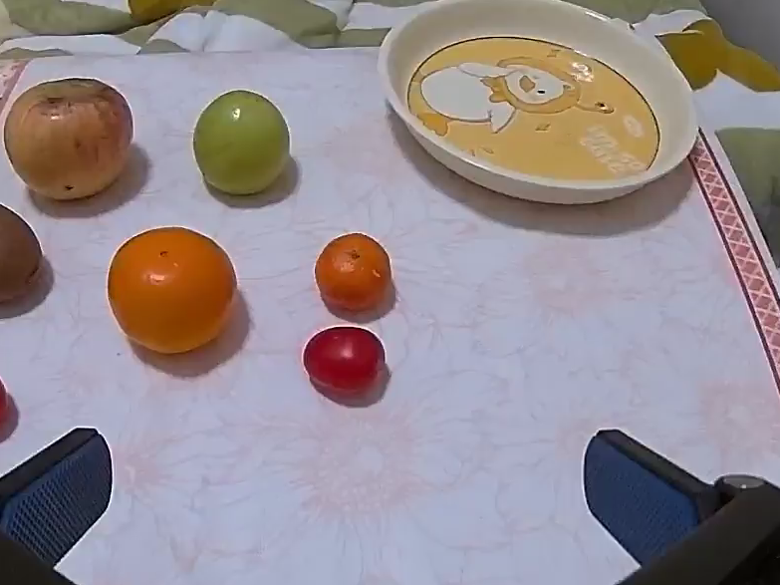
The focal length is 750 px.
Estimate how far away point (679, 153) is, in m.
0.390
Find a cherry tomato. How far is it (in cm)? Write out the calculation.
Pixel: (345, 360)
Edges: (303, 361), (384, 361)
Size in the image = 384 - 303 = 81 px
Physical size ≈ 3.5 cm
Distance = focal length × physical size / size in the image = 750 × 3.5 / 81 = 32.4 cm
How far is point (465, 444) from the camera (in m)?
0.315
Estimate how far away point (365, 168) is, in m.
0.426
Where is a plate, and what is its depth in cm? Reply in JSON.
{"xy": [539, 99], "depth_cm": 46.4}
